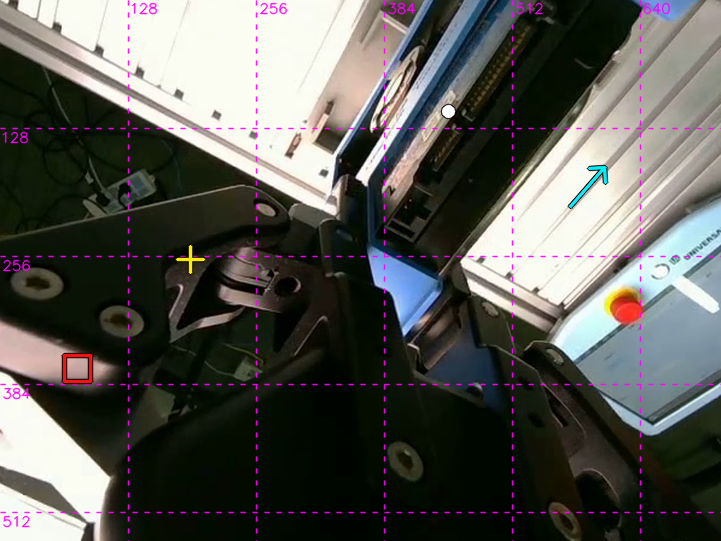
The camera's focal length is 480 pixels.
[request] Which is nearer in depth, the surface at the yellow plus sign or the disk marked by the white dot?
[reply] the surface at the yellow plus sign
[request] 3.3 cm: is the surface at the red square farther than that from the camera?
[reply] yep
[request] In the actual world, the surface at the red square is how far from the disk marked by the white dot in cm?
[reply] roughly 10.4 cm
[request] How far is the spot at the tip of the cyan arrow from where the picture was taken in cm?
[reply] roughly 47.9 cm
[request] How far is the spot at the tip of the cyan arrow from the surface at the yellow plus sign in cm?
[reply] roughly 48.9 cm
